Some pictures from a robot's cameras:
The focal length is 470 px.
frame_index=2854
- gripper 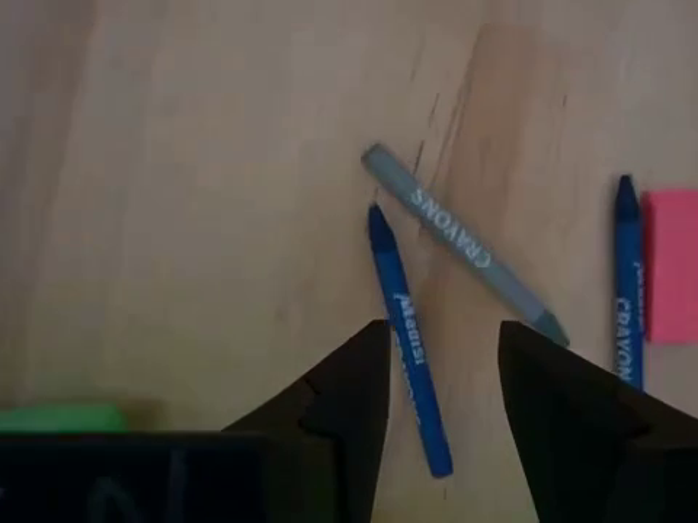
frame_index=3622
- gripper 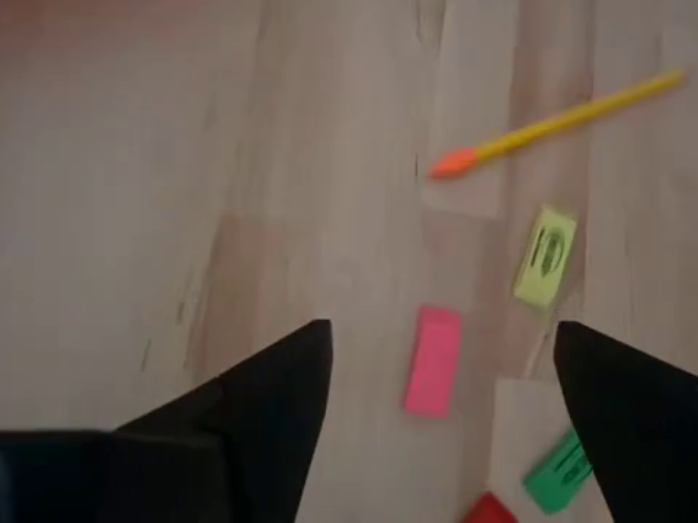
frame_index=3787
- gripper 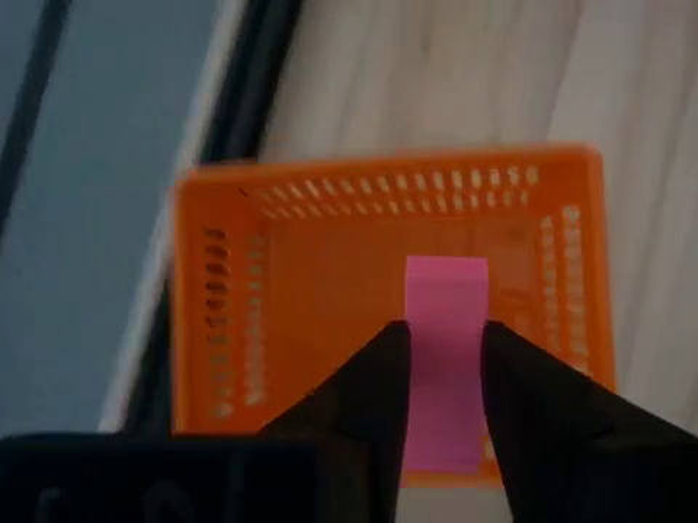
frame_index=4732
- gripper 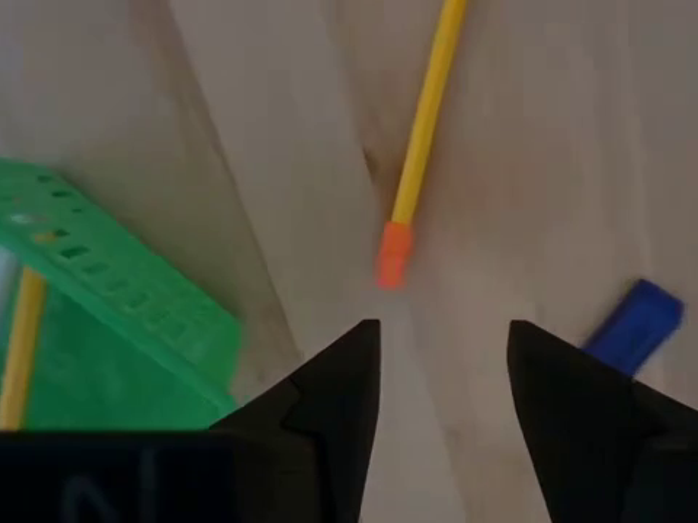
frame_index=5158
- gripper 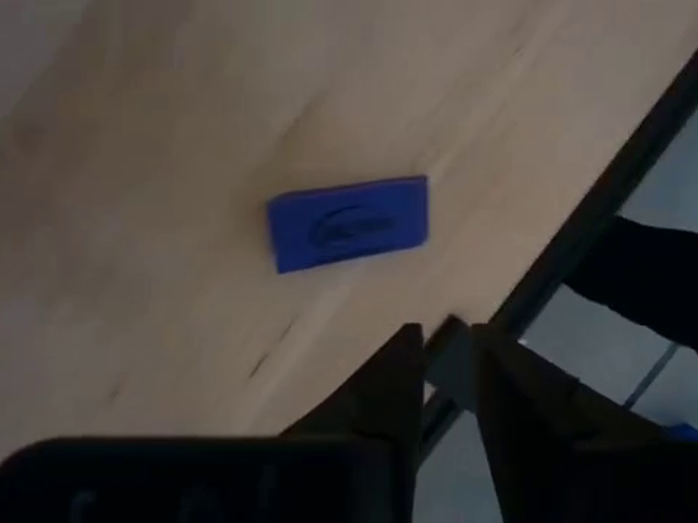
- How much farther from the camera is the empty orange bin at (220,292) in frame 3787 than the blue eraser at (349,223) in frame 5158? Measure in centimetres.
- 5.4cm
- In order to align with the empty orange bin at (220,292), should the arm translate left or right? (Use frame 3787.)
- left
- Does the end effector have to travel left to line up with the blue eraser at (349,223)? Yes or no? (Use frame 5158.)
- yes
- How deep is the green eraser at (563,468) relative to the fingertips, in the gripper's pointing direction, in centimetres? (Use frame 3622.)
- around 8.5cm
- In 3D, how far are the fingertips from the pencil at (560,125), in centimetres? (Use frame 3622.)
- around 18.9cm
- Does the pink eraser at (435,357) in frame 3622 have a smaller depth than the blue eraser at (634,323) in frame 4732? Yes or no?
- no
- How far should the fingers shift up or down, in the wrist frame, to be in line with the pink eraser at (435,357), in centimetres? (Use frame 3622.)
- 6.3cm down
